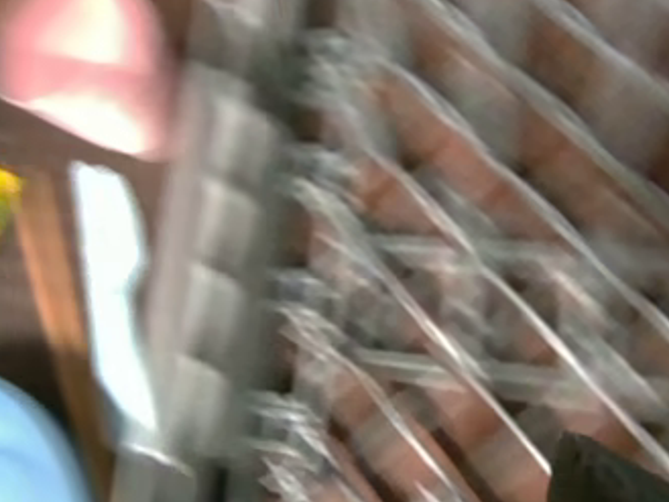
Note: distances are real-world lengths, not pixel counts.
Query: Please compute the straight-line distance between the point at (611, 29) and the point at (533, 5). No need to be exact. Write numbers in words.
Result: Four centimetres
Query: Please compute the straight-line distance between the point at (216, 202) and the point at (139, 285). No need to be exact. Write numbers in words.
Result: Ten centimetres
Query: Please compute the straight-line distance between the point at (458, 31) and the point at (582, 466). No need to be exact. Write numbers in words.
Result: Twenty-nine centimetres
